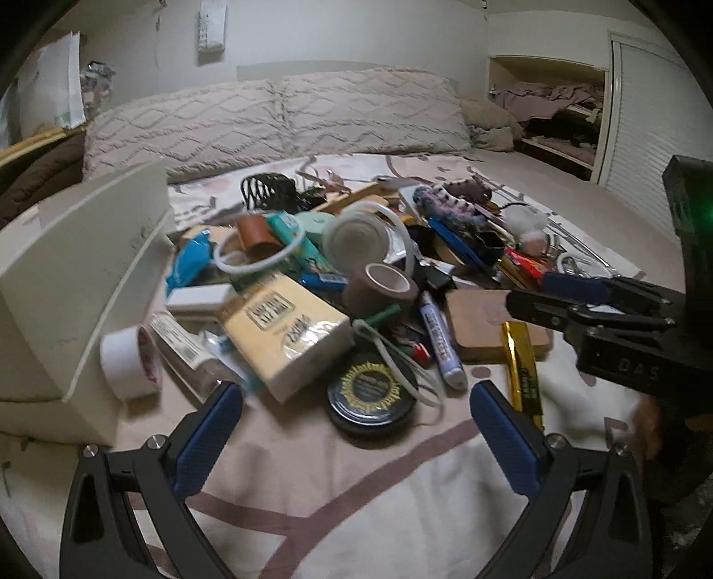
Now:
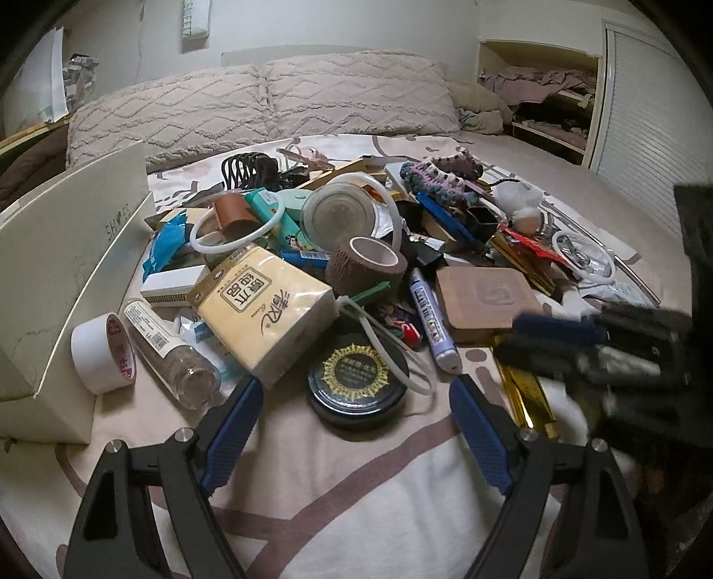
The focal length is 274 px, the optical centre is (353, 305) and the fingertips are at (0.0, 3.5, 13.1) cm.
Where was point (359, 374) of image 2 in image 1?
[373, 389]
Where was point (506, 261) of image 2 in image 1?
[511, 283]
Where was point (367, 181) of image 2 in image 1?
[382, 210]
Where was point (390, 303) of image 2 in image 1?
[402, 323]
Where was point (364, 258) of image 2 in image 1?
[378, 284]
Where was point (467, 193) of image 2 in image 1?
[477, 216]
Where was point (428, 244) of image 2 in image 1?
[439, 268]
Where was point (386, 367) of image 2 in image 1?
[398, 383]
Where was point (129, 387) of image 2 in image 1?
[156, 394]
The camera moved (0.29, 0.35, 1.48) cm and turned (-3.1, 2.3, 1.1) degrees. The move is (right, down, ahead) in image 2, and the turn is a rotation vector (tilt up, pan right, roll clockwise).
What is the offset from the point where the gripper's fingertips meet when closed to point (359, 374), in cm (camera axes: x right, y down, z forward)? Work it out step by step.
In image 1: (373, 389)
Lens distortion: small
Without the rotation = (373, 389) rotated by (3.1, -2.3, -1.1) degrees = (363, 373)
Disparity in x = 363 − 359 = 4 px, too small to triangulate
Estimated depth ≈ 12.1 cm
Right of the camera = (x − centre x) × depth / focal length = (359 − 353) × 12.1 / 274 = 0.3 cm
Down from the camera = (y − centre y) × depth / focal length = (374 − 305) × 12.1 / 274 = 3.0 cm
From the fingertips = (right, down, depth) − fingertips = (0.3, 3.0, 12.1) − (0.0, 3.5, 13.1) = (0.3, -0.5, -1.0) cm
Between the fingers? yes
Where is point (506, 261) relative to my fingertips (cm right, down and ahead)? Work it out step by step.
In image 1: (511, 283)
Lens distortion: too large to triangulate
Estimated depth ≈ 20.1 cm
Right of the camera ≈ 12.7 cm
Down from the camera ≈ -3.6 cm
From the fingertips = (right, down, depth) − fingertips = (12.7, -3.6, 20.1) − (0.0, 3.5, 13.1) = (12.7, -7.1, 7.0) cm
Between the fingers? no
